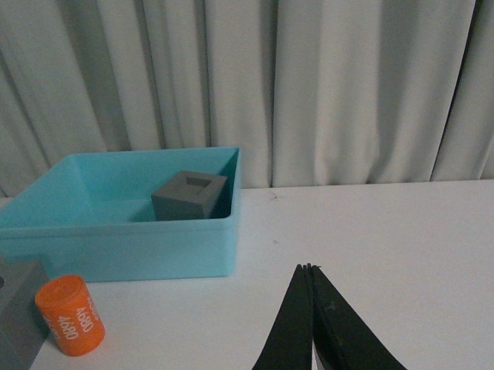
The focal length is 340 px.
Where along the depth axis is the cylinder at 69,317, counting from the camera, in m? 0.349 m.
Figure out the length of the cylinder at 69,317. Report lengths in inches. 3.7 in.
